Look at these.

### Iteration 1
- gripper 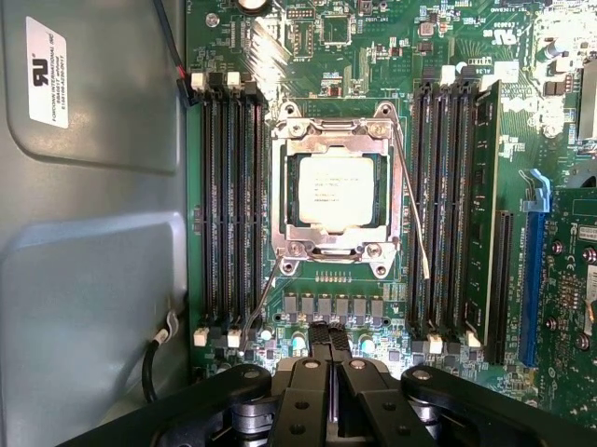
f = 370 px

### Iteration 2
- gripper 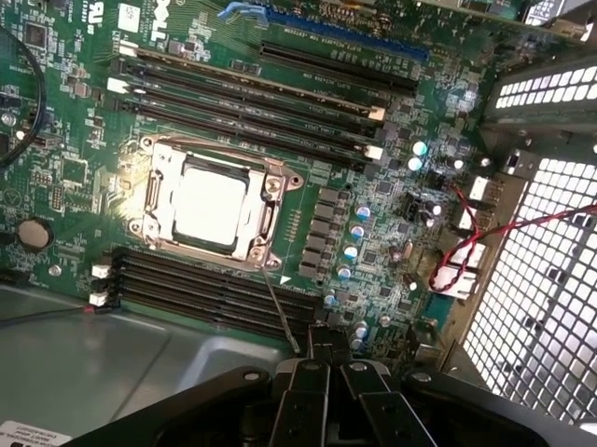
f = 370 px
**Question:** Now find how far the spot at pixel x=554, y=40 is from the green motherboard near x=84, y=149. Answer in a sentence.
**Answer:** The vector from the green motherboard near x=84, y=149 to the spot at pixel x=554, y=40 has a length of 24.8 centimetres.

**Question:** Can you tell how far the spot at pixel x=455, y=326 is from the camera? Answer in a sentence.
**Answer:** The estimated depth of the spot at pixel x=455, y=326 from the camera is 21.7 centimetres.

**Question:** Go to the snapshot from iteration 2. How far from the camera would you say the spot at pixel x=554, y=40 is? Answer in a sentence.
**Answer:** Looking through the camera, the spot at pixel x=554, y=40 is about 13.8 centimetres away.

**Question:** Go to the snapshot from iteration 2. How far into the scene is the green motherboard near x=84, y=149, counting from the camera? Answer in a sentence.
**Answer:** The green motherboard near x=84, y=149 has a depth from the camera of 22.7 centimetres.

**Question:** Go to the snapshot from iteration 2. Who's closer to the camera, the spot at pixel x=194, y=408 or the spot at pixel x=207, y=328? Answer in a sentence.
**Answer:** Between the spot at pixel x=194, y=408 and the spot at pixel x=207, y=328, the lens is nearest to the spot at pixel x=194, y=408.

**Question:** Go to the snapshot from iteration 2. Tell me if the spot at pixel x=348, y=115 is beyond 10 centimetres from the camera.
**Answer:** yes

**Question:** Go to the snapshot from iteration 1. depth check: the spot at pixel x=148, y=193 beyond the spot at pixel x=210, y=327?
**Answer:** no

